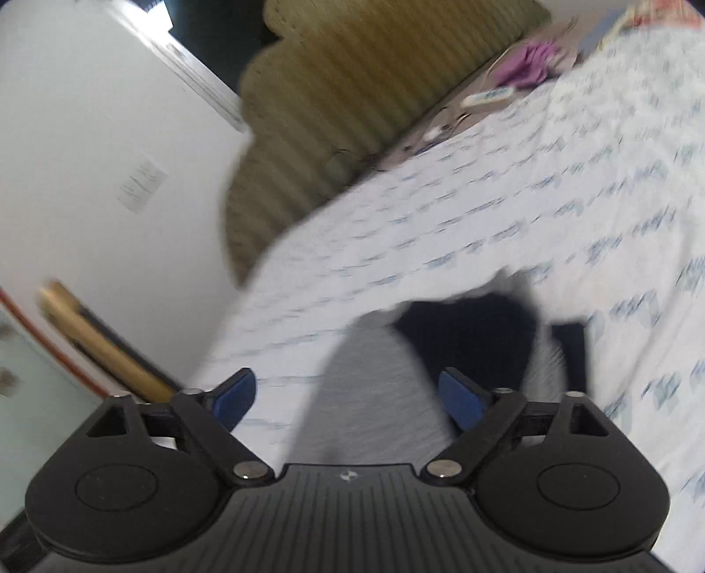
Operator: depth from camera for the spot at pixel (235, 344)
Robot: Approximately 59.8 cm.
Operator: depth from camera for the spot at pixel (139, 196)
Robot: Approximately 89.8 cm.
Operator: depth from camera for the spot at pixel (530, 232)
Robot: Approximately 26.3 cm.
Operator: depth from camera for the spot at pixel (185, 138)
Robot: Approximately 90.5 cm.
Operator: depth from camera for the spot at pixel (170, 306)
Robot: Approximately 100.2 cm.
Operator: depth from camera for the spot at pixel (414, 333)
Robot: Approximately 24.6 cm.
